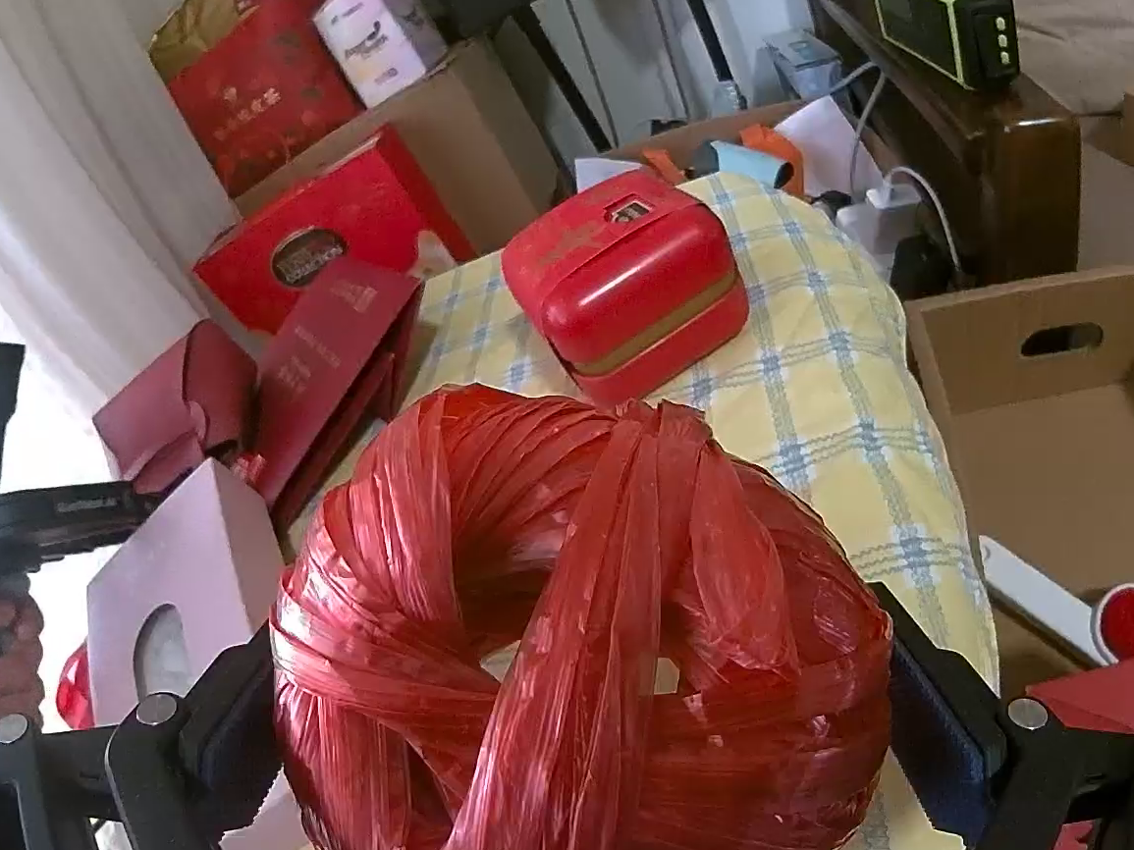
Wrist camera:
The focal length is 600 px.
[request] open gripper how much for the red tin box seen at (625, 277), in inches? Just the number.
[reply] 3.0
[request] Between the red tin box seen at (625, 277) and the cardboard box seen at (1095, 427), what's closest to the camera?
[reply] red tin box
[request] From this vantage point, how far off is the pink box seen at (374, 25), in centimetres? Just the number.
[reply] 58.9
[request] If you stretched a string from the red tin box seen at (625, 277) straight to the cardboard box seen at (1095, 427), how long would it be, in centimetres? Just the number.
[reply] 36.9
